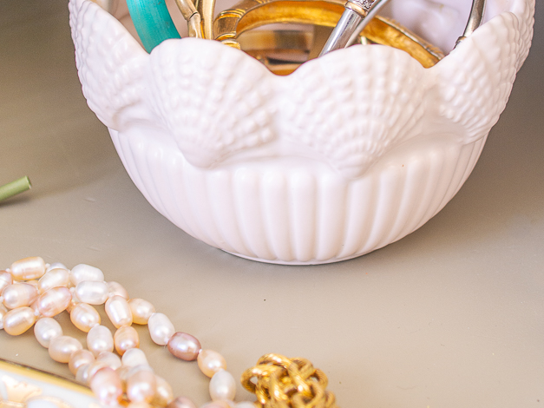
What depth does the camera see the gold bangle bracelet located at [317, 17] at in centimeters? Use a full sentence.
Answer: The camera sees the gold bangle bracelet located at [317, 17] at a depth of 40.6cm.
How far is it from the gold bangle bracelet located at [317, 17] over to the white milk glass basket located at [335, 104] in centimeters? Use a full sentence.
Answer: The distance of the gold bangle bracelet located at [317, 17] from the white milk glass basket located at [335, 104] is about 10.5cm.
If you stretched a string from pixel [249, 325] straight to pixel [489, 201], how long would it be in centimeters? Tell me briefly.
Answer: The straight-line distance between pixel [249, 325] and pixel [489, 201] is 9.7cm.
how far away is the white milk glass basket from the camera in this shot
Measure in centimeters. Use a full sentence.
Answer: Along the camera's viewing axis, the white milk glass basket is 30.5cm out.
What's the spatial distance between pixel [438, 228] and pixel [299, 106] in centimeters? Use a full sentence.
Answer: In the real scene, pixel [438, 228] and pixel [299, 106] are separated by 8.5cm, point to point.
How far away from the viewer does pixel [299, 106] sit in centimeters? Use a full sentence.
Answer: Judging by eye, pixel [299, 106] is 30.6cm from the camera.
